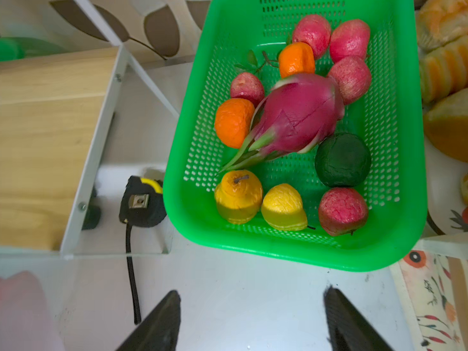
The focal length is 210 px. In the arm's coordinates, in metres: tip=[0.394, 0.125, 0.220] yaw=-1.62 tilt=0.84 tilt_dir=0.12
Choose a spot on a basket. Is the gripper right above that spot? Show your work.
Basket: at (304, 251)
Where the gripper would land: (280, 277)
Offset right in the picture: about 0.030 m
Offset up in the picture: about 0.025 m
Picture right, in the arm's axes = (cos(yaw), sin(yaw)) = (cos(-1.62), sin(-1.62)) = (-0.049, -0.999)
Picture up, in the arm's axes = (-sin(yaw), cos(yaw)) = (0.999, -0.049)
Move = offset right * picture right + offset up * picture up = 0.030 * (-0.049, -0.999) + 0.025 * (0.999, -0.049) = (0.024, -0.031) m
Target = tip + move = (0.394, 0.125) + (0.024, -0.031) = (0.418, 0.094) m
Distance to move = sqrt(0.024^2 + (-0.031)^2) = 0.039 m
Lined up (within 0.02 m)? 0.039 >= 0.02, so no
